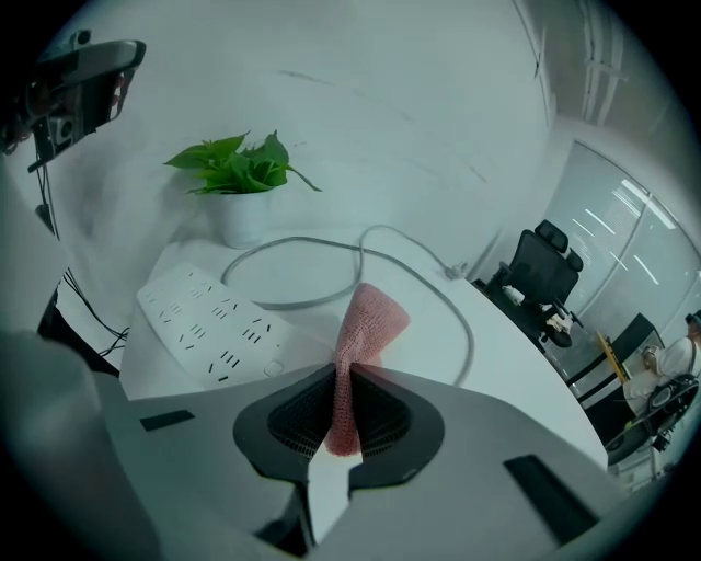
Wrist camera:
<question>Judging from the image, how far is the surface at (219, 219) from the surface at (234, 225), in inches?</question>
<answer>4.0 inches</answer>
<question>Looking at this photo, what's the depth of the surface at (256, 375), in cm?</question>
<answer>10.2 centimeters</answer>
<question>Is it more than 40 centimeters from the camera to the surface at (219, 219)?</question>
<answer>nope</answer>
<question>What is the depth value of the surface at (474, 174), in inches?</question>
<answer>23.0 inches</answer>
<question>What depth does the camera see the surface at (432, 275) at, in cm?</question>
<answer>33.3 centimeters</answer>
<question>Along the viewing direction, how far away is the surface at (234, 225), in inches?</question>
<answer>8.8 inches</answer>
